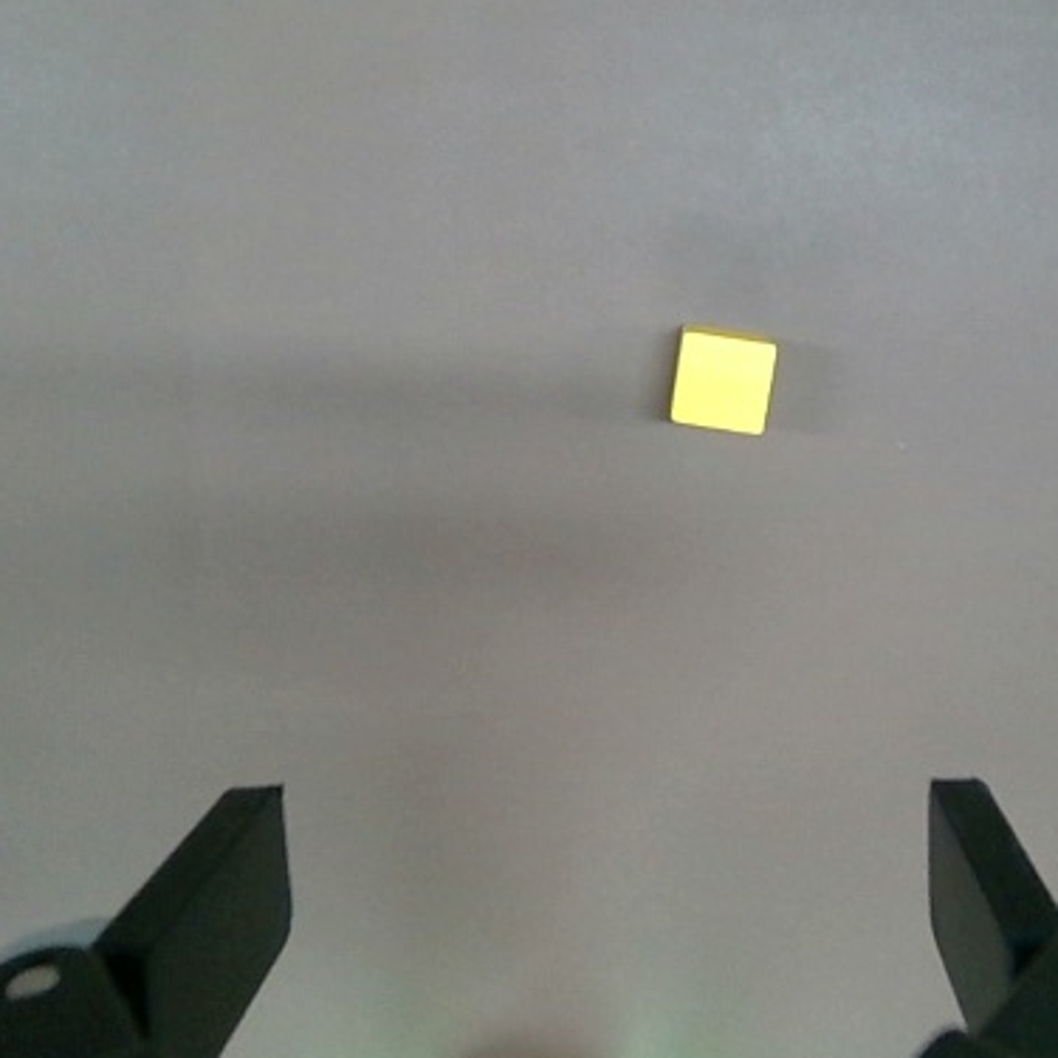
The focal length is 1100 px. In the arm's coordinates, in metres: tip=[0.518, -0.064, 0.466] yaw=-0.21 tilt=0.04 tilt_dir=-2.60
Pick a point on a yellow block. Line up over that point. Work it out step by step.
Yellow block: pixel (720, 371)
Going straight down, the gripper lands at: (678, 401)
Gap right in the picture: about 0.023 m
Gap up in the picture: about 0.016 m
Picture right, in the arm's axes = (cos(yaw), sin(yaw)) = (cos(-0.21), sin(-0.21)) = (0.978, -0.208)
Picture up, in the arm's axes = (-sin(yaw), cos(yaw)) = (0.208, 0.978)
Move = gap right * picture right + gap up * picture up = 0.023 * (0.978, -0.208) + 0.016 * (0.208, 0.978) = (0.026, 0.011) m
Target = tip + move = (0.518, -0.064) + (0.026, 0.011) = (0.544, -0.053) m
Distance to move = sqrt(0.026^2 + 0.011^2) = 0.028 m
Lined up before the move (within 0.02 m)? 0.028 >= 0.02, so no
